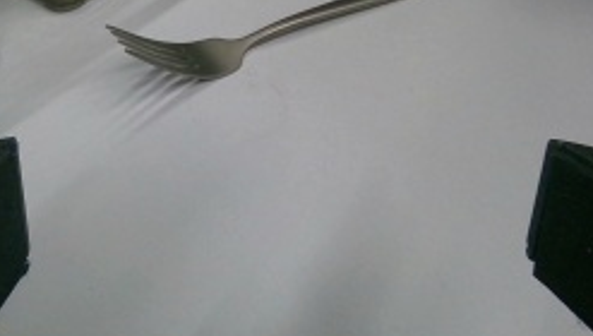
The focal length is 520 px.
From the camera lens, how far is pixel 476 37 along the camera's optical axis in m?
0.268

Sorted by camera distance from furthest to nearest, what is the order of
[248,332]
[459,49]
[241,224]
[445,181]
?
[459,49]
[445,181]
[241,224]
[248,332]

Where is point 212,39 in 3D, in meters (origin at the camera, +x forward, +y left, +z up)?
(0.221, 0.037, 0.056)

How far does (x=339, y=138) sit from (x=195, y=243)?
0.239ft

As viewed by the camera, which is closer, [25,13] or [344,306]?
[344,306]

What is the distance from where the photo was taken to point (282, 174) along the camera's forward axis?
0.190 m

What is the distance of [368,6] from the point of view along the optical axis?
265mm

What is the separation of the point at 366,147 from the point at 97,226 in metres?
0.104

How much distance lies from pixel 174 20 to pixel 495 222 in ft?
0.514

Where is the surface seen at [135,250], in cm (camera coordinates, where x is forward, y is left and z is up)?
(16.0, 5.0, -2.6)

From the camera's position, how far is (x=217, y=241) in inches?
6.64

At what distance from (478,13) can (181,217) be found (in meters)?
0.200

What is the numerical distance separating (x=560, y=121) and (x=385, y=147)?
8.6cm

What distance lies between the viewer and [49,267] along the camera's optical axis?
15.1 centimetres

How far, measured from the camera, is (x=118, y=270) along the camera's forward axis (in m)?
0.155

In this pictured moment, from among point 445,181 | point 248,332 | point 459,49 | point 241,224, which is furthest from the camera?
point 459,49

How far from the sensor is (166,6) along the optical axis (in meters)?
0.236

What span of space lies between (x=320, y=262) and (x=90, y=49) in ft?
0.425

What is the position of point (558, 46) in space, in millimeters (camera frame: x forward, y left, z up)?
(275, -130, 62)

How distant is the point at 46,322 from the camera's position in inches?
5.56

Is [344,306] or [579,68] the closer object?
[344,306]

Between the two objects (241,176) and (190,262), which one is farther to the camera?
(241,176)

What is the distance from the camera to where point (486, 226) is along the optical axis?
195mm
